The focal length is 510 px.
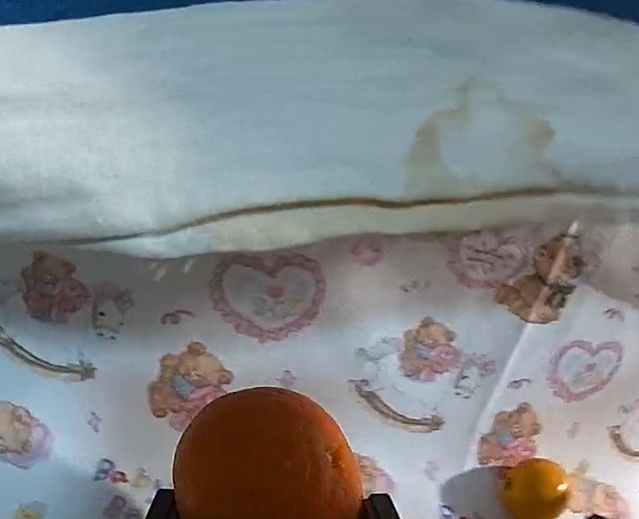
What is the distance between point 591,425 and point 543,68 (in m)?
0.18

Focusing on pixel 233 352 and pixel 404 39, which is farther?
pixel 233 352

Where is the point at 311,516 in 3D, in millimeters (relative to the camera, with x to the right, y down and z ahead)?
(-1, 51, 92)

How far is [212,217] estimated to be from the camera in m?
0.08

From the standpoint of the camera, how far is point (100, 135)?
69 mm

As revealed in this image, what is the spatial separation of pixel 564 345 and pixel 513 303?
0.108 ft

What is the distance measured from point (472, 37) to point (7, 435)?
0.19 metres

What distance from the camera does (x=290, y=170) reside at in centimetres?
7.8

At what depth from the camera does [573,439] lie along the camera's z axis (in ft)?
0.65

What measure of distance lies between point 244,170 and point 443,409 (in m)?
0.14

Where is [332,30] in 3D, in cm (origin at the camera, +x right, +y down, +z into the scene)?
(0.3, -3.8, 7.6)

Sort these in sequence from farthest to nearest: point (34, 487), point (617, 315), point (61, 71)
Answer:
point (617, 315) → point (34, 487) → point (61, 71)

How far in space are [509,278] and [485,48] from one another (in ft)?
0.34

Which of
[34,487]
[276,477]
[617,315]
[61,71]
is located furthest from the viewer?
[617,315]

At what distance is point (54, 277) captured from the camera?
0.15m

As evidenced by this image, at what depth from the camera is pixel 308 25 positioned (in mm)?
76

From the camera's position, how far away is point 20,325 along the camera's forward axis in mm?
152

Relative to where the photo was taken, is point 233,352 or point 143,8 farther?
point 233,352

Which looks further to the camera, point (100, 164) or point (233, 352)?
point (233, 352)

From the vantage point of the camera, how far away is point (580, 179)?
0.279 feet

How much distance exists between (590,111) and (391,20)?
39 millimetres

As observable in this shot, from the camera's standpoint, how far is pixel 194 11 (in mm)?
72

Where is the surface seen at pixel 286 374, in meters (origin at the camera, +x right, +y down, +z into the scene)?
(-0.011, 0.040, 0.174)
